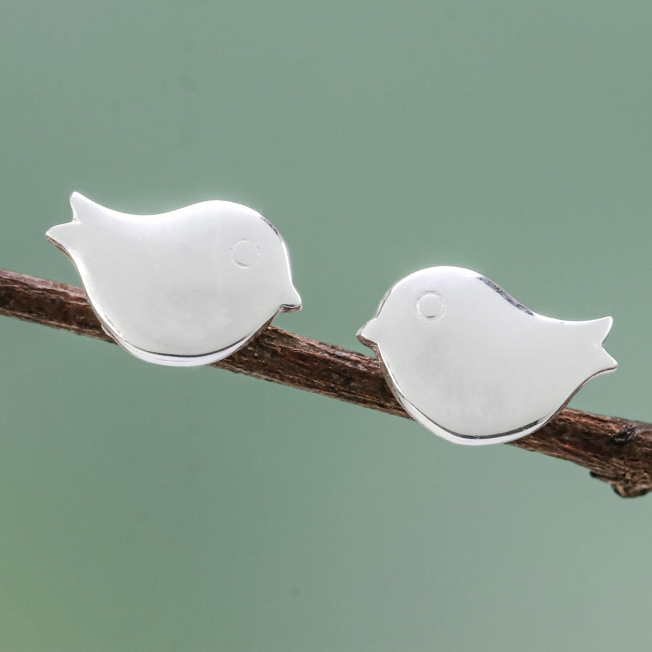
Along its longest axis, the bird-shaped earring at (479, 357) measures 1.3 centimeters.
